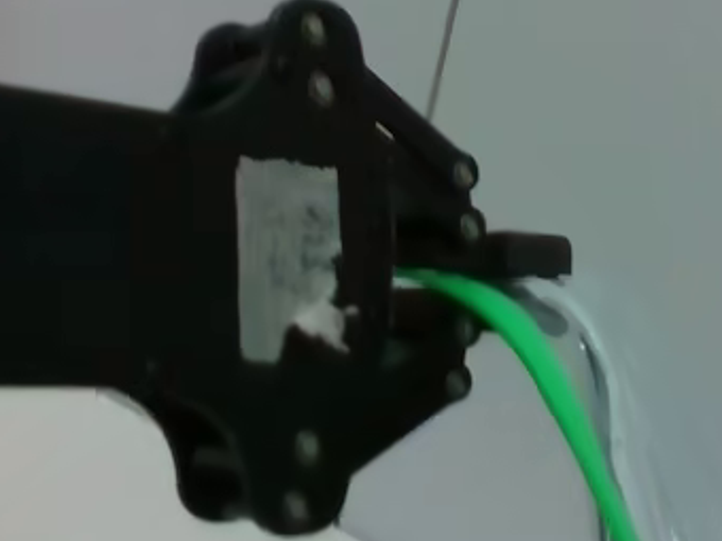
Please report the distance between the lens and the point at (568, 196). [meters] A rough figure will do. Roughly 0.51 m.
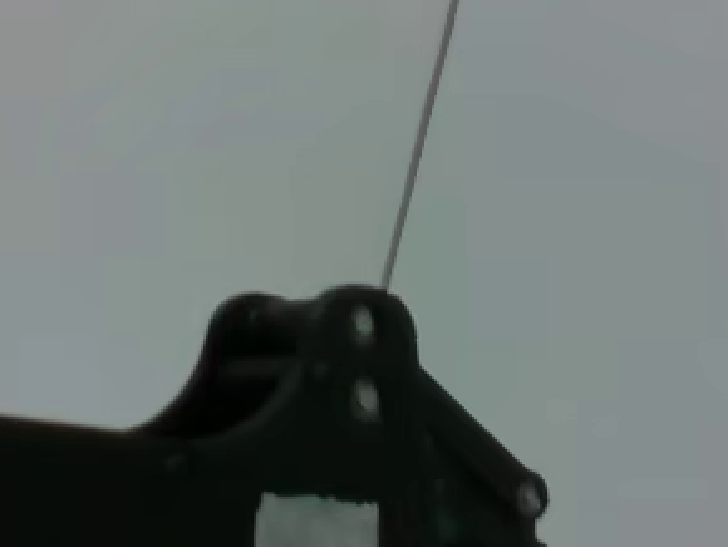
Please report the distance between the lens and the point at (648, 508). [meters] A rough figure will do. Roughly 0.48 m.
